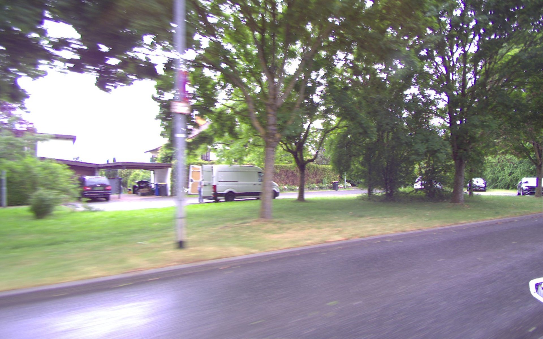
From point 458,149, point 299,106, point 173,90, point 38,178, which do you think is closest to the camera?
point 173,90

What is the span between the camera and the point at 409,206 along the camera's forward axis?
12518mm

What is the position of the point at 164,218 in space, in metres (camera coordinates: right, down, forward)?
(-3.51, 1.45, 8.92)

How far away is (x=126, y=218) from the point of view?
29.4 ft

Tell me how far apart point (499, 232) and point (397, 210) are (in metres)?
3.72

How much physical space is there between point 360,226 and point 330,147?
14.1 meters

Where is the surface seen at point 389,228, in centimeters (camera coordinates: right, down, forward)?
(285, 136, 685)

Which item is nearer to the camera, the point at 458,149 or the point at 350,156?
the point at 458,149

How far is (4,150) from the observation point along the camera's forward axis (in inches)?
466

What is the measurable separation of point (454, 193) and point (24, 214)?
60.6 ft

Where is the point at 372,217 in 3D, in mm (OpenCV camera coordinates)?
(3160, 1403, 8943)

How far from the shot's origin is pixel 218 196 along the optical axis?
1827cm

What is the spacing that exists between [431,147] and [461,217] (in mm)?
3396

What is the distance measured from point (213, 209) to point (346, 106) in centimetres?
638

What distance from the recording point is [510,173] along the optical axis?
33.9m

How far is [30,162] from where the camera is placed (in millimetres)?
11013

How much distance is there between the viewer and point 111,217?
30.4 feet

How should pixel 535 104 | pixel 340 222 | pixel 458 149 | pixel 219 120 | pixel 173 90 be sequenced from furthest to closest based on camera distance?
pixel 535 104
pixel 458 149
pixel 219 120
pixel 340 222
pixel 173 90

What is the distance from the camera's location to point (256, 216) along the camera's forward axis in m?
8.24

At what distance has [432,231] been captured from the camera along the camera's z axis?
7118mm

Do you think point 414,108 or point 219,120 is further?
point 414,108

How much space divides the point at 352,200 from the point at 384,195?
278cm

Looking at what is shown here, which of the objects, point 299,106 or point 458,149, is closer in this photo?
point 299,106
